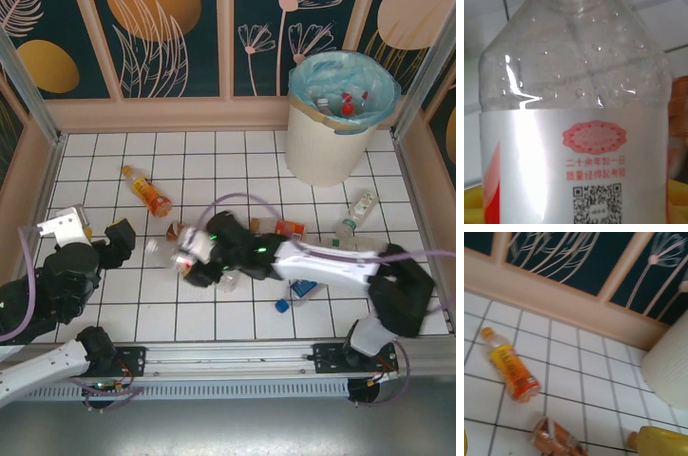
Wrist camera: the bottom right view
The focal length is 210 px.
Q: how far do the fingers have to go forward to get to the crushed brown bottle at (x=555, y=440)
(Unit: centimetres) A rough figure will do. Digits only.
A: 20
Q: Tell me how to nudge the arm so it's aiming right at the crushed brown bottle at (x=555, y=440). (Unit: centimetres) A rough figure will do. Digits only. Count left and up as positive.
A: -1, -22
